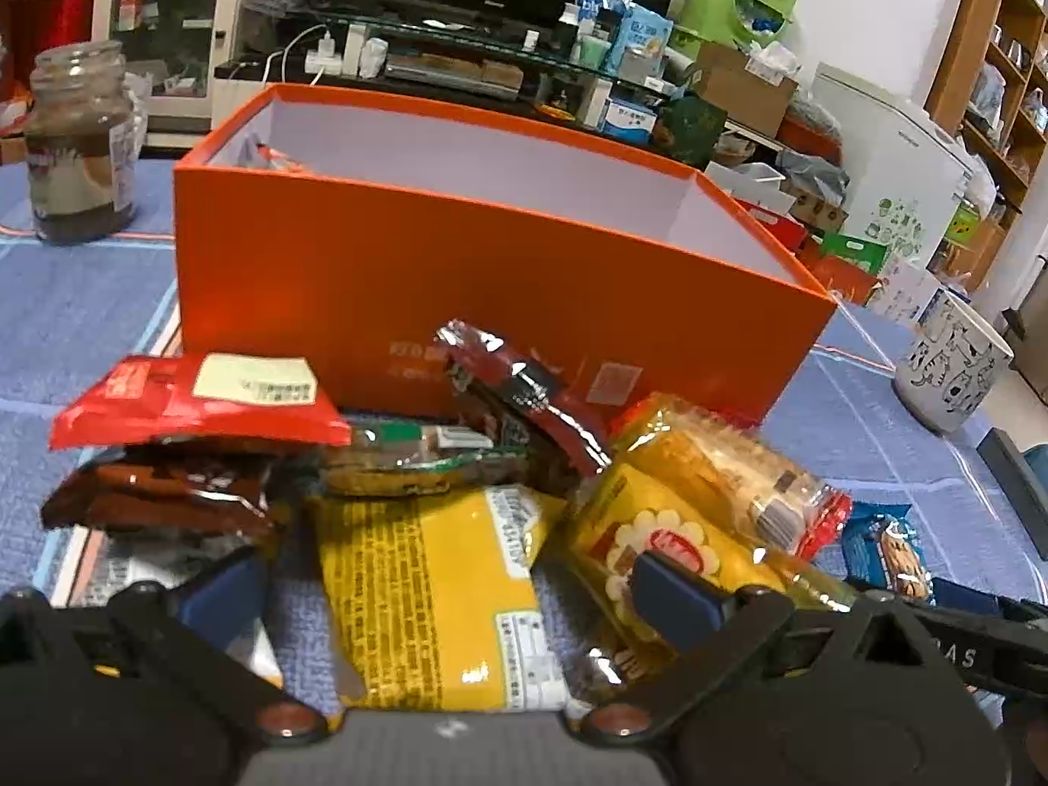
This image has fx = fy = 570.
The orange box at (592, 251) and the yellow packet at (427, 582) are 5 inches apart.
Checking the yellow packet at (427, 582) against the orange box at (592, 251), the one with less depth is the yellow packet.
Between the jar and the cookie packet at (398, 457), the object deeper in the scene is the jar.
